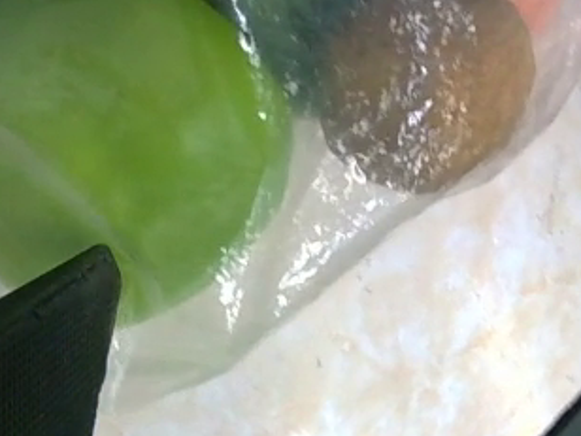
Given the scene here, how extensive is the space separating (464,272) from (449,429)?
0.207 ft

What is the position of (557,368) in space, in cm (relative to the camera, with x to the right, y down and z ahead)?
(12.1, 6.8, 36.5)

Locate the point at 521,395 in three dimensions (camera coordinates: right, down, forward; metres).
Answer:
(0.100, 0.077, 0.351)

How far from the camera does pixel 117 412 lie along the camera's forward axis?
0.789 ft

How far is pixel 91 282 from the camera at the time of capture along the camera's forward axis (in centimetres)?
13.0

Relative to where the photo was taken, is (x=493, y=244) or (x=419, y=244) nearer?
(x=419, y=244)

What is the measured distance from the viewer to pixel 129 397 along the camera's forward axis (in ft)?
0.78

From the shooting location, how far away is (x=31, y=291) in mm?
119

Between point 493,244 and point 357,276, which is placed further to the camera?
point 493,244

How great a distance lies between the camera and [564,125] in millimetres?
346

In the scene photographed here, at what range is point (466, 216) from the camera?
317 mm

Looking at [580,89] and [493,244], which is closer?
[493,244]

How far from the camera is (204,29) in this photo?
14.7 centimetres

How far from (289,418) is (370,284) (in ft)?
0.18

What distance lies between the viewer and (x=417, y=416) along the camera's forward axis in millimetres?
316

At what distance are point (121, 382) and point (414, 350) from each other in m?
0.12

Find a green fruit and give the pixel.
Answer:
[93,146]

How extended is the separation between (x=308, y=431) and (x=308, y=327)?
0.04m
